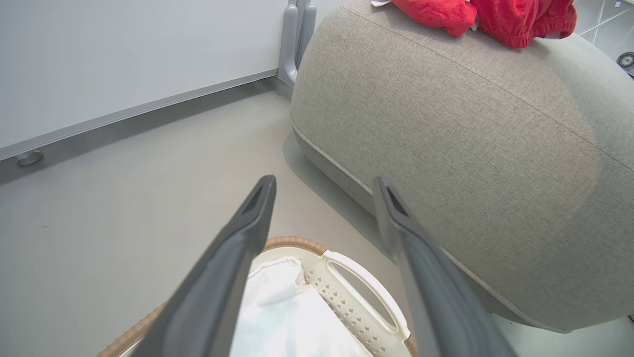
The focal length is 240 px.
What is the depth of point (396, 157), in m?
0.331
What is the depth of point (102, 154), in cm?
44.7
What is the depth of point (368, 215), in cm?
49.8
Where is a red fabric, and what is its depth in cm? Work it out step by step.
Position in the image: (518, 20)
Opposite edges: (422, 24), (575, 24)
Size in pixels = 575 - 422 = 153 px
Actual size ≈ 16.9 cm
Distance from the camera = focal length * actual size / size in pixels = 240 * 16.9 / 153 = 26.5 cm
